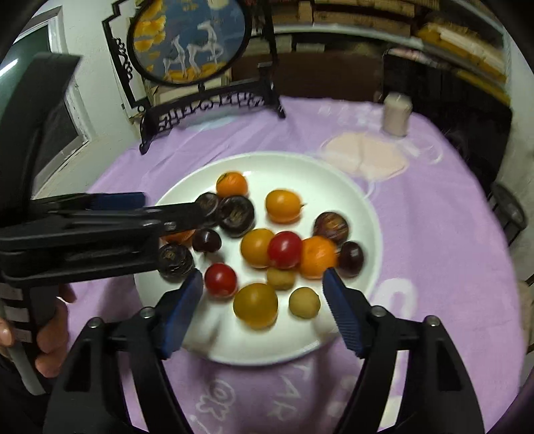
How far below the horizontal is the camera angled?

47°.

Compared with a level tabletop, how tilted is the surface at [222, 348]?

56°.

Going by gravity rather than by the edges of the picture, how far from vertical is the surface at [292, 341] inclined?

41°.

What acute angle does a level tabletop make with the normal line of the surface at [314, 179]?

52°.

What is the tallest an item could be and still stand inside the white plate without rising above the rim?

2.9 centimeters.

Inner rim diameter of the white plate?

24.3 centimeters.

